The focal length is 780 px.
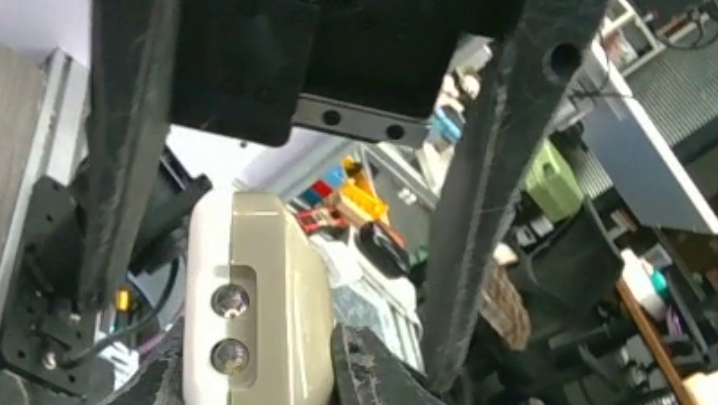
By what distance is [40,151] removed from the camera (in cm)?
65.9

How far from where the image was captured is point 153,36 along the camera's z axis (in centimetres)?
16.9

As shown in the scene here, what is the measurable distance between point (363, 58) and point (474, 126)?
0.143 ft

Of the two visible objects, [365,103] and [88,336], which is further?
[88,336]

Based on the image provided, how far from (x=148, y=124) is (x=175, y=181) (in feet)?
1.132

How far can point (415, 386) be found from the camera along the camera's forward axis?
105mm

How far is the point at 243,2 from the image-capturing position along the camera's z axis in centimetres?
20.0

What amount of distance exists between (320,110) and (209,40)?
0.040 m

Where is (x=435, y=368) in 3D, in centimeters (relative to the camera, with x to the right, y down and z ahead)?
(1.7, 3.9, 18.1)

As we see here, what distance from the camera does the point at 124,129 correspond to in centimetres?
16.8

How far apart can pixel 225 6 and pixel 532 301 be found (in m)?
2.812

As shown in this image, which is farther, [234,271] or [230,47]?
[230,47]

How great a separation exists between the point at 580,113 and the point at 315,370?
3.284ft

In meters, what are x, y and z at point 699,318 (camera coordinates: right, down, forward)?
(1.309, 0.452, 3.104)

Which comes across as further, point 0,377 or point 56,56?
point 56,56

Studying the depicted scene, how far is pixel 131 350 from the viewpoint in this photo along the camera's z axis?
0.601m

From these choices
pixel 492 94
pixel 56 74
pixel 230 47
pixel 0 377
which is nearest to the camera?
pixel 492 94

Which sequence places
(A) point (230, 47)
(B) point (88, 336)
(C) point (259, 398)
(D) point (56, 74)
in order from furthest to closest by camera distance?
(D) point (56, 74) → (B) point (88, 336) → (A) point (230, 47) → (C) point (259, 398)

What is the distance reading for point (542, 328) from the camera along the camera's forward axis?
115.35 inches

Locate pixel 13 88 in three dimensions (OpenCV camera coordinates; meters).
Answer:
(-0.316, -0.104, 0.686)

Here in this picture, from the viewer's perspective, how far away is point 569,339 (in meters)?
3.031

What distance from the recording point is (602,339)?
121.74 inches

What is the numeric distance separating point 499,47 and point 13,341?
42.7 centimetres
